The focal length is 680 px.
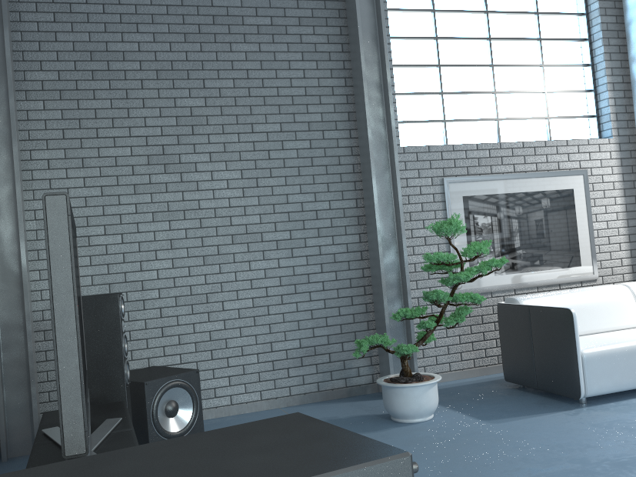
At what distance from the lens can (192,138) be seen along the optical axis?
5204 mm

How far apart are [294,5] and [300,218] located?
1.74m

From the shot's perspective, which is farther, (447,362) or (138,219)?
(447,362)

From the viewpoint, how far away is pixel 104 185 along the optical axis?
4974 mm

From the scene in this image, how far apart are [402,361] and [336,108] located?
85.0 inches

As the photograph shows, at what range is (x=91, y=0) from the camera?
5004 millimetres

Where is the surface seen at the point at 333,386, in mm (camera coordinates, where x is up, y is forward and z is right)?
(-1184, 5474, 122)

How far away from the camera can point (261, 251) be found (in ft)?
17.5

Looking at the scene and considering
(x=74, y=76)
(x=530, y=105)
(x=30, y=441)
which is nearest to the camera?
(x=30, y=441)

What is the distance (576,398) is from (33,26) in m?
4.59

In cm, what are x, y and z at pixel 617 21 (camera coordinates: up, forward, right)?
(207, 657, 285)

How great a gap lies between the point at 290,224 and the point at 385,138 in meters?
1.03

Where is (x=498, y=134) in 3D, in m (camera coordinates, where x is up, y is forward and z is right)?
(0.96, 6.30, 1.65)

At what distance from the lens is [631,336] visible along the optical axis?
16.3ft

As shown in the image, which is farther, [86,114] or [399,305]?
[399,305]

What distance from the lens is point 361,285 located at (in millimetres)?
5597

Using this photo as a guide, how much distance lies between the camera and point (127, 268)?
500 centimetres

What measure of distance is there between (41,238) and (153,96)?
133cm

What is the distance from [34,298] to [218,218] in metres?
1.44

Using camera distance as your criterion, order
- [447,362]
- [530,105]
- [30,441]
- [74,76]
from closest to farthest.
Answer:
[30,441]
[74,76]
[447,362]
[530,105]

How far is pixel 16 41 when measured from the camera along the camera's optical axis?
190 inches

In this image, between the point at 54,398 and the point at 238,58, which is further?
the point at 238,58

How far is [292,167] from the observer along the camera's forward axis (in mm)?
5451
